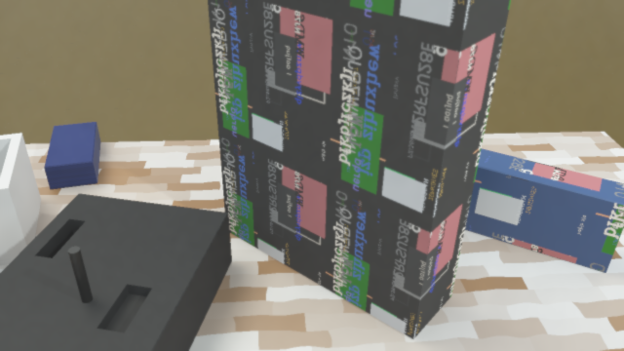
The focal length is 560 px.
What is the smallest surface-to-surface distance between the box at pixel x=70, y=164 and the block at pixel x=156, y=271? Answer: 7.7 cm
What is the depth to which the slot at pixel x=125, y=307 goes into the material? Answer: 0.7 cm
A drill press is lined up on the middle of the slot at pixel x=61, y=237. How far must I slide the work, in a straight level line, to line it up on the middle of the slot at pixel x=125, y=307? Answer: 8.0 cm
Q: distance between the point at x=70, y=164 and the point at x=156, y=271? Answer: 18.5 cm
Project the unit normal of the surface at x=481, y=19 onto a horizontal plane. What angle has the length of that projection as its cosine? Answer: 0°
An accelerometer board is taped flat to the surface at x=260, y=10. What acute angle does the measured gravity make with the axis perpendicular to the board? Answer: 90°
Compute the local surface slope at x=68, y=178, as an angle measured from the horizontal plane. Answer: 90°
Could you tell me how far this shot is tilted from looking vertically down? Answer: 58°
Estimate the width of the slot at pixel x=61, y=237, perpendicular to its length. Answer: 1.1 cm
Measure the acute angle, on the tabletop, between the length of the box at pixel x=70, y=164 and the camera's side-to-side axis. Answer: 74°
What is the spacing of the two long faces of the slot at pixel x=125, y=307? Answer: 1.5 cm
